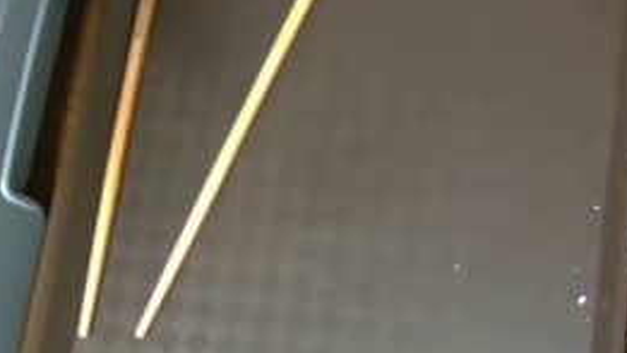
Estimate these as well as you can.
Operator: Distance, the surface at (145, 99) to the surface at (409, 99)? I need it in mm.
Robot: 154 mm
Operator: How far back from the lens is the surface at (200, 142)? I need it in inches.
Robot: 17.2 in, roughly.
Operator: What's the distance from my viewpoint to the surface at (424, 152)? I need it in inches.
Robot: The surface at (424, 152) sits about 15.2 in away.
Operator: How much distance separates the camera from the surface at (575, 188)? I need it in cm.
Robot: About 35.2 cm from the camera.
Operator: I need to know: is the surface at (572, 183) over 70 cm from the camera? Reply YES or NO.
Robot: NO.
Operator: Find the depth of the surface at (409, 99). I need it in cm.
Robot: 39.6 cm.
